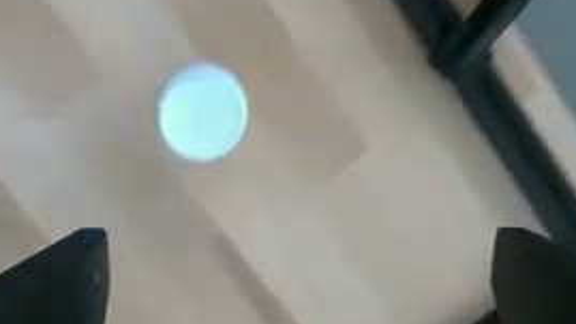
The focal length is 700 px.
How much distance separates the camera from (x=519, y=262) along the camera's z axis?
102 millimetres

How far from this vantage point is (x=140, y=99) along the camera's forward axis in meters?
0.35

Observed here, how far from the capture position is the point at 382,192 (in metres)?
0.38

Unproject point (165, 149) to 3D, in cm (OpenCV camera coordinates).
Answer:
(-6.4, -0.7, 36.1)

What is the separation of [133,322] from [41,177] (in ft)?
0.30

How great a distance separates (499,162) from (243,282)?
154mm

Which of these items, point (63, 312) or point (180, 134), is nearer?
point (63, 312)

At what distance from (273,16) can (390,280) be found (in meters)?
0.16

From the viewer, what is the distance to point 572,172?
386mm

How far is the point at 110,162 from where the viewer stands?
1.175 feet

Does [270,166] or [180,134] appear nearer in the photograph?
[180,134]

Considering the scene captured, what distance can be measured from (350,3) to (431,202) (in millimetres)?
116

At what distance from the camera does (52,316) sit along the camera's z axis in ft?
0.26

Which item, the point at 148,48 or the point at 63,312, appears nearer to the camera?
the point at 63,312

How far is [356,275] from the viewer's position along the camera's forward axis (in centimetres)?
38.7

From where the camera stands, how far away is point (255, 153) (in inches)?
14.50

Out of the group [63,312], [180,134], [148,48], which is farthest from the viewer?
[148,48]

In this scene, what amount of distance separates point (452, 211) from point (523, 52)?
9.3 cm

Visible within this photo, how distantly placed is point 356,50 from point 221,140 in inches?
4.38

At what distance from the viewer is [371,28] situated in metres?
0.37

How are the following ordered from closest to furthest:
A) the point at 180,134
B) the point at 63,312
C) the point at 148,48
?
the point at 63,312
the point at 180,134
the point at 148,48

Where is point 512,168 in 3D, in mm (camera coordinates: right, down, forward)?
(119, 3, 378)

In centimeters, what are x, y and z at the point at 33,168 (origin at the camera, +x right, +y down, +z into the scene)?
(-13.1, 0.3, 35.3)
